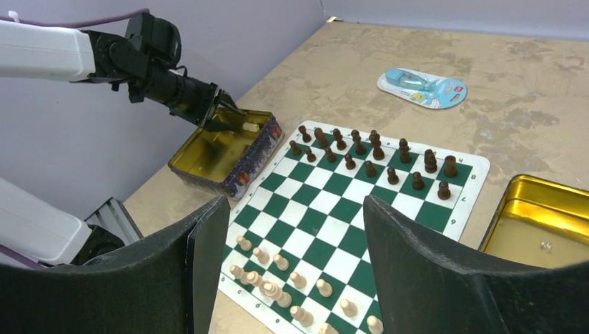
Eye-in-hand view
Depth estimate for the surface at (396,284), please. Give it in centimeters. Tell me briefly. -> The surface at (396,284) is at a depth of 9.9 cm.
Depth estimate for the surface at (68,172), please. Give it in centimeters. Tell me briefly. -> The surface at (68,172) is at a depth of 62.5 cm.
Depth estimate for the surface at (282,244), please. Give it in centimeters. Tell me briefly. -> The surface at (282,244) is at a depth of 45.3 cm.
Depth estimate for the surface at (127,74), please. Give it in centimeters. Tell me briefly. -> The surface at (127,74) is at a depth of 42.6 cm.
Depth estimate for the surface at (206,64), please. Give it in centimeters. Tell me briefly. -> The surface at (206,64) is at a depth of 72.7 cm.
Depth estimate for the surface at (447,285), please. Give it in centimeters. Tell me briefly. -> The surface at (447,285) is at a depth of 6.5 cm.
